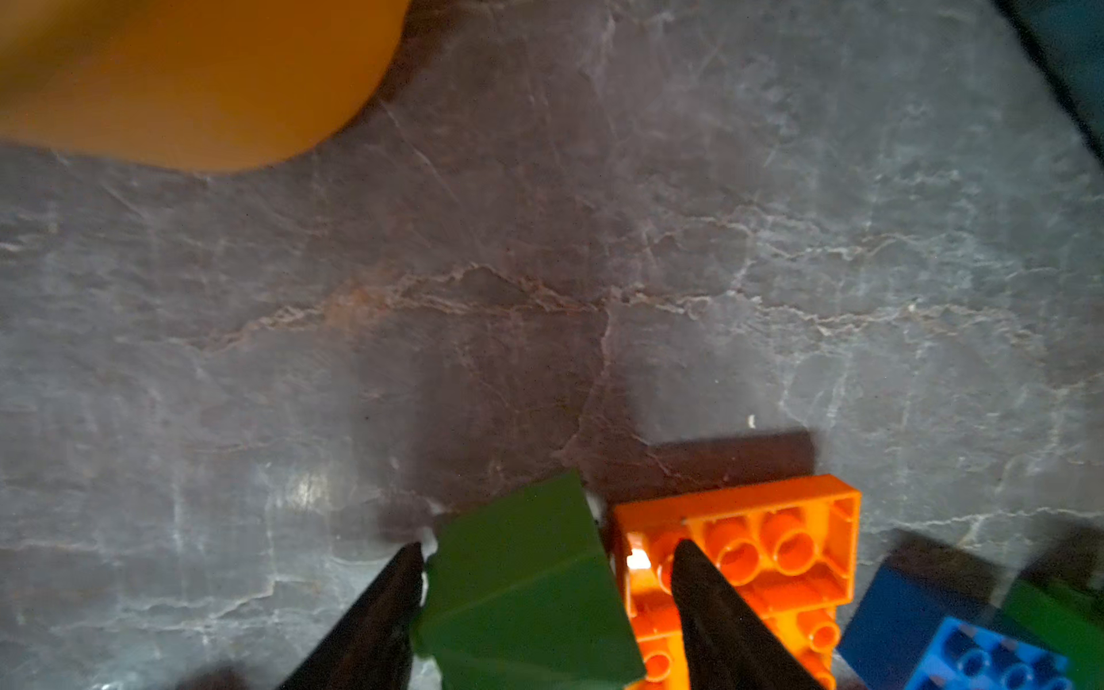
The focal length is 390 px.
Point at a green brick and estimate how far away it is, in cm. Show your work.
Position in the image: (523, 621)
Endpoints: (414, 642), (612, 574)
Span in the image = sqrt((612 - 414)**2 + (642 - 574)**2) = 209 px
Physical span ~ 4.2 cm
Distance = focal length * physical span / span in the image = 390 * 4.2 / 209 = 7.8 cm
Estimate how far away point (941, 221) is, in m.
0.105
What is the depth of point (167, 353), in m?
0.090
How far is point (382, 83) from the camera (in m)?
0.085
